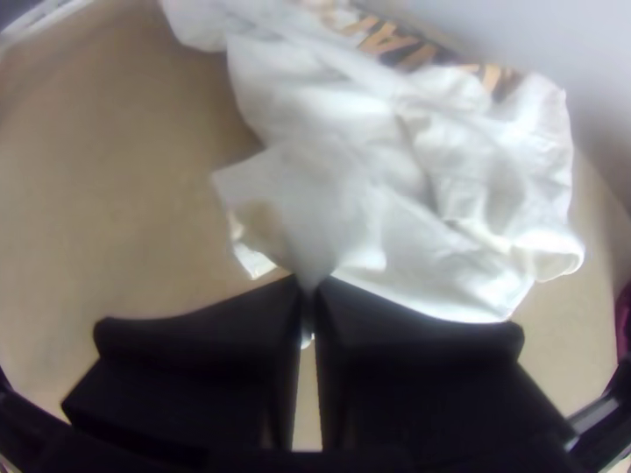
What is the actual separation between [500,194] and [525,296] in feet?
0.323

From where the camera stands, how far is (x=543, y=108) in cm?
24.5

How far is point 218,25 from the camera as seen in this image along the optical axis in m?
0.260

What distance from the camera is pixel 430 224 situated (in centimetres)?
20.0

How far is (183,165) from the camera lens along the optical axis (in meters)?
0.213

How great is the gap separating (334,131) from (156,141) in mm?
149

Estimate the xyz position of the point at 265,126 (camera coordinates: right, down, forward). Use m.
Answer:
(-0.039, -0.085, 0.222)

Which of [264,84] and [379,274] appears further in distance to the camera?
[264,84]

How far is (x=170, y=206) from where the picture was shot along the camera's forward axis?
0.199 metres

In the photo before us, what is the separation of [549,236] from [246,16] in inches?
13.99

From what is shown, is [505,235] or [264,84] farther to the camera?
[264,84]

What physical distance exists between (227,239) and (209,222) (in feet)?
0.064

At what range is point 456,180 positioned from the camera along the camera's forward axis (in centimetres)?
19.8

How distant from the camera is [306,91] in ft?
0.725

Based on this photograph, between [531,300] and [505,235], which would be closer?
[505,235]

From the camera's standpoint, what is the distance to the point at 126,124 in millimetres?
221

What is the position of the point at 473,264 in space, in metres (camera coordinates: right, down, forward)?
(0.113, 0.022, 0.195)

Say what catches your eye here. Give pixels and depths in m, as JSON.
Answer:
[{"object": "t-shirt", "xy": [451, 254], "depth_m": 0.196}]
